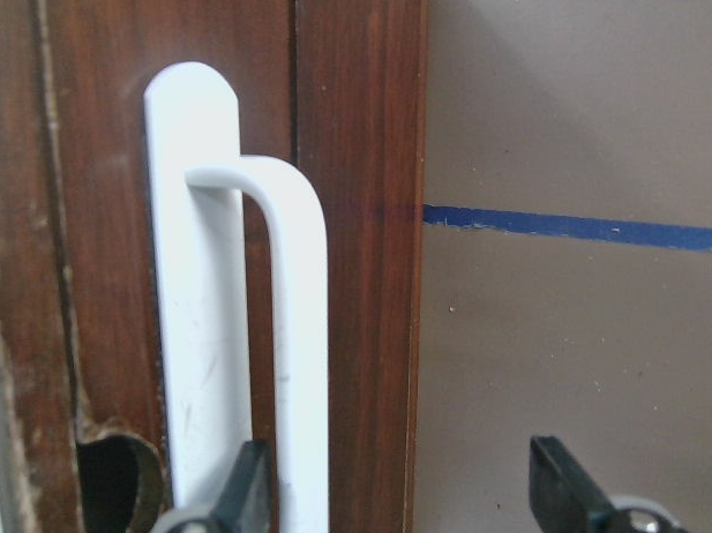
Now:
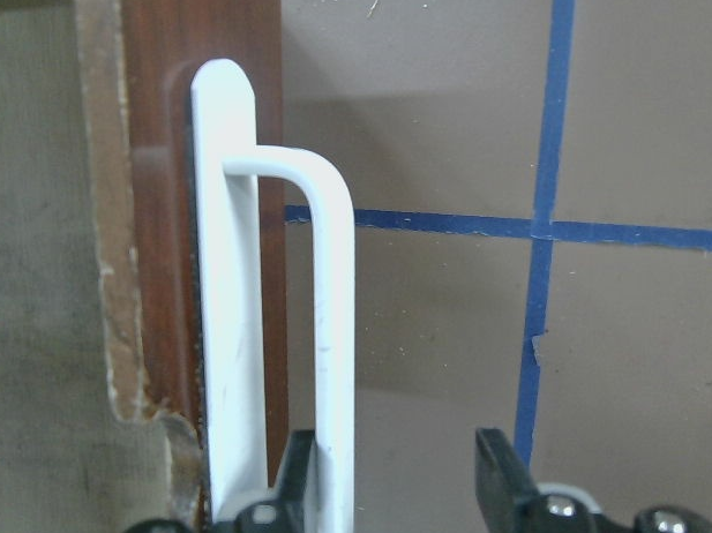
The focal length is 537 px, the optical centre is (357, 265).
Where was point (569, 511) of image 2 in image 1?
on the gripper
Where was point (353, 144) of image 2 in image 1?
[546, 138]
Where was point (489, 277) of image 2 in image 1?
out of view
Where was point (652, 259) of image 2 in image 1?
out of view
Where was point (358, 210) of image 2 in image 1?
[547, 217]
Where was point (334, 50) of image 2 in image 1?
[528, 24]
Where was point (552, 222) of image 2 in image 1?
out of view
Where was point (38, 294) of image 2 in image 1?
hidden
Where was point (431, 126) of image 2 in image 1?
[654, 116]
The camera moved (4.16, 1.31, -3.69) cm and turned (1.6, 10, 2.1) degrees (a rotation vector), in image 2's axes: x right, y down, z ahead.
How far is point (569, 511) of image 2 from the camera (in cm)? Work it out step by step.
Same point in image 1: it moves with the camera, so can't triangulate
Depth: about 10.8 cm
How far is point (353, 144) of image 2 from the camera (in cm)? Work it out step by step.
Same point in image 1: (546, 138)
Lens distortion: small
Without the rotation = (546, 138) rotated by (-1.6, -10, -2.1) degrees = (441, 154)
Disparity in x = 441 - 353 = 88 px
Pixels from centre = 441 - 357 = 84 px
Depth = (focal length * move right - pixels from centre * move ahead) / disparity = (537 * 4.16 - 84 * (-3.69)) / 88 = (2233.92 - (-309.96)) / 88 = 2543.88 / 88 = 28.9 cm
